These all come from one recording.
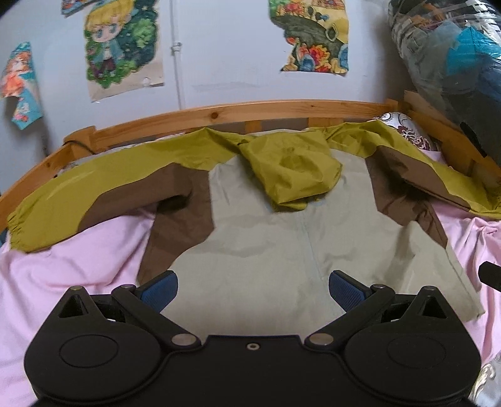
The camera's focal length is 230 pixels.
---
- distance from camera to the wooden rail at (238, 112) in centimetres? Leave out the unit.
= 58.5
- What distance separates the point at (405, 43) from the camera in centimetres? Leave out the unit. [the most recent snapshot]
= 40.5
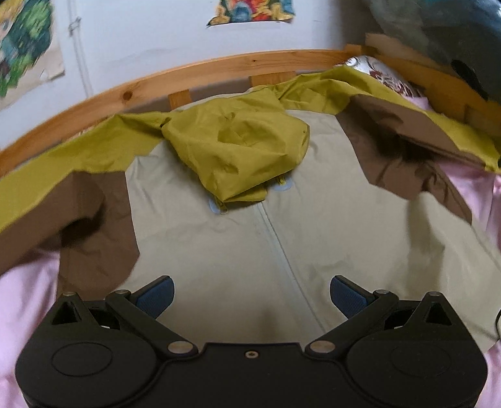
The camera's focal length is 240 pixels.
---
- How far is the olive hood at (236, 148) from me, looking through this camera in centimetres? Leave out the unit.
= 25.9
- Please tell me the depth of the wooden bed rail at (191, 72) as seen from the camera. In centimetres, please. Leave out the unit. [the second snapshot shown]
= 43.1
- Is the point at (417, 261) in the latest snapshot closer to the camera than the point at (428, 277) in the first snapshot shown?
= Yes
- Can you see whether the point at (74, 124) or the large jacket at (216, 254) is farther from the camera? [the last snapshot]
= point at (74, 124)
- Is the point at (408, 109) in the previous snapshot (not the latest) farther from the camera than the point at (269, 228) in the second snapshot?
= Yes
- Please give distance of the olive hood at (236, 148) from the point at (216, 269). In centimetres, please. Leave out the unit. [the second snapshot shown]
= 13.2
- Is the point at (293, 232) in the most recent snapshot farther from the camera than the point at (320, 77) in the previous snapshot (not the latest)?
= No
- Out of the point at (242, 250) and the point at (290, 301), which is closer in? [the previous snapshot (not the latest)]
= point at (290, 301)
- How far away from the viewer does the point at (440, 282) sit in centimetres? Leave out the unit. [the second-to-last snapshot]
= 27.2
